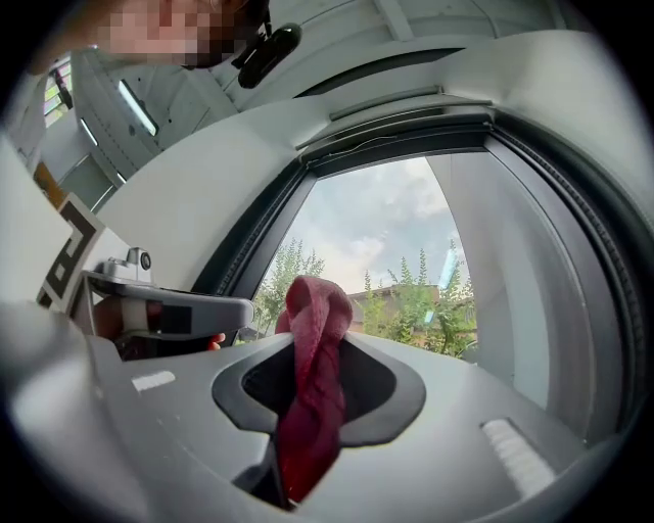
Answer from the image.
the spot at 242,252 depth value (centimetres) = 33.3
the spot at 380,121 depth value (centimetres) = 39.2
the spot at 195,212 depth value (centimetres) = 26.9
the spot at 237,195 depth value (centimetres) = 35.8
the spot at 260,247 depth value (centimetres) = 37.2
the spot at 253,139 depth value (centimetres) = 38.2
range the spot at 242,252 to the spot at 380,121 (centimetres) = 57.7
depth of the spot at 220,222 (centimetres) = 32.0
